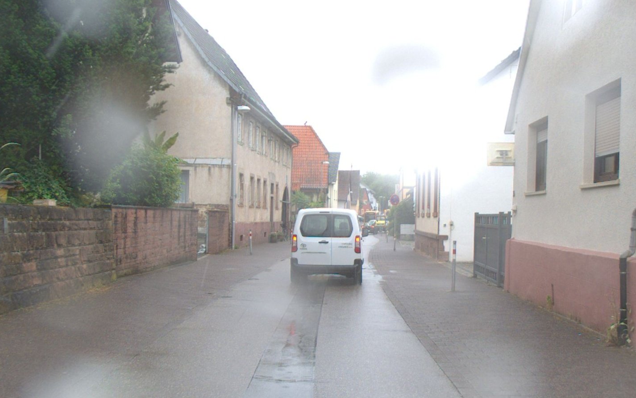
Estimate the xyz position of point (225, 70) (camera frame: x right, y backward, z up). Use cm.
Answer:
(-526, -4148, 699)

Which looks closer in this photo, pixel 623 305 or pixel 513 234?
pixel 623 305

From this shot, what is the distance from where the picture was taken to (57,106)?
12.7 m

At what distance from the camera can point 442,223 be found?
2733 cm

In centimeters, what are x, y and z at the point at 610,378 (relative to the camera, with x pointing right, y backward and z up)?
(284, -691, -166)

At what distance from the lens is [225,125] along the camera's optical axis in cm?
3387

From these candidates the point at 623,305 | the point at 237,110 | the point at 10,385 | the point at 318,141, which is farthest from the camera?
the point at 318,141

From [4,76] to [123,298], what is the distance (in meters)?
4.03

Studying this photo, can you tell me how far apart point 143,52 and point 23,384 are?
855 cm

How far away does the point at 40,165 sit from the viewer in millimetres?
12774

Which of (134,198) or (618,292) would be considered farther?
(134,198)

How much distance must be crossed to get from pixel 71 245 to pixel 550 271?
8286mm

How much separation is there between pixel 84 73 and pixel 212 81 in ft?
70.5

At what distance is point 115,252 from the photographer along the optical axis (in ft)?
48.9

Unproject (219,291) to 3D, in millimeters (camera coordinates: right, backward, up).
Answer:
(-2017, -14753, -1812)

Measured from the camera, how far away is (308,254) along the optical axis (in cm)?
1710

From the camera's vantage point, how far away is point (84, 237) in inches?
517

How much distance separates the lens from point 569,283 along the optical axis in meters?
11.2

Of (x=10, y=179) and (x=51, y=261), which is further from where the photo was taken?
(x=10, y=179)

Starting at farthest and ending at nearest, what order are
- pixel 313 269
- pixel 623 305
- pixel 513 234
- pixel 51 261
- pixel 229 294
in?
pixel 313 269 > pixel 513 234 > pixel 229 294 > pixel 51 261 > pixel 623 305

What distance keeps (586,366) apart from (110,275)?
9.77 m

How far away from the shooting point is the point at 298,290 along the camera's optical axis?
1700 cm

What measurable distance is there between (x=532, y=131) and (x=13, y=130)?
9810 mm
